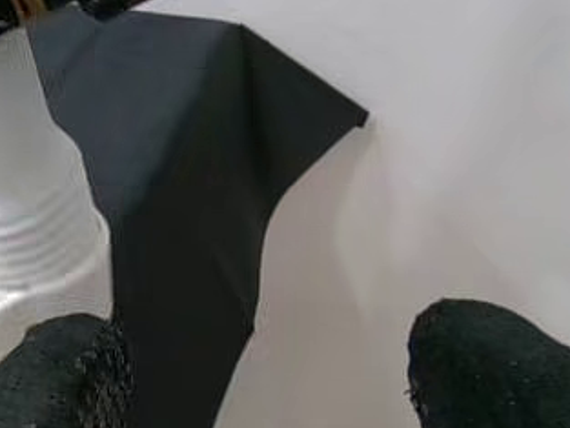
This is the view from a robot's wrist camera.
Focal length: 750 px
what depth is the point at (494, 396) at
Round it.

Depth: 8 centimetres.

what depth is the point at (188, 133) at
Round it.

Depth: 41 centimetres.

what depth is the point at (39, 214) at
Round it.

Depth: 21 centimetres.

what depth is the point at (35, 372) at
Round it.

Depth: 8 centimetres.

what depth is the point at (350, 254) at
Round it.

Depth: 60 centimetres.

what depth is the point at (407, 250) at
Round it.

Depth: 59 centimetres.

